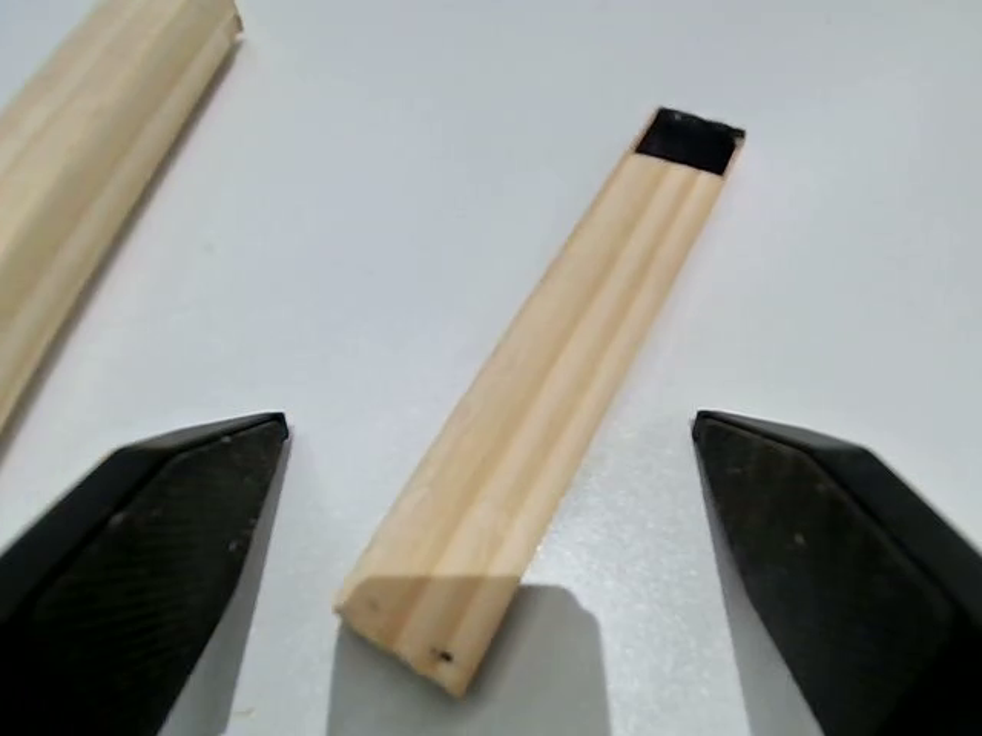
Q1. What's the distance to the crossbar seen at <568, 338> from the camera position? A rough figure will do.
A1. ~102 millimetres.

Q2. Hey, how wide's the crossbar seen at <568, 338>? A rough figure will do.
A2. ~27 millimetres.

